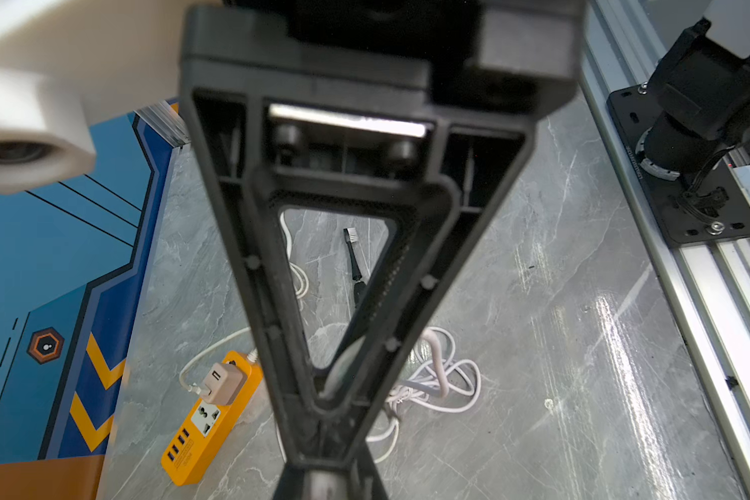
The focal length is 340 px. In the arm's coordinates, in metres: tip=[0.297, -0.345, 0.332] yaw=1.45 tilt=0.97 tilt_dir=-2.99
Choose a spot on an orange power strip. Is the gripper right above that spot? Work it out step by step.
Orange power strip: pixel (186, 459)
Going straight down, the gripper lands at: (331, 451)
Error right in the picture ~ -0.307 m
Error up in the picture ~ -0.020 m
Picture right, in the arm's axes = (cos(yaw), sin(yaw)) = (cos(1.45), sin(1.45)) = (0.121, 0.993)
Picture up, in the arm's axes = (-sin(yaw), cos(yaw)) = (-0.993, 0.121)
Move = error right * picture right + error up * picture up = -0.307 * (0.121, 0.993) + (-0.020) * (-0.993, 0.121) = (-0.017, -0.307) m
Goal = tip + move = (0.297, -0.345) + (-0.017, -0.307) = (0.280, -0.652) m
Distance to move = sqrt((-0.017)**2 + (-0.307)**2) = 0.307 m
Lined up (within 0.02 m)? 0.307 >= 0.02, so no
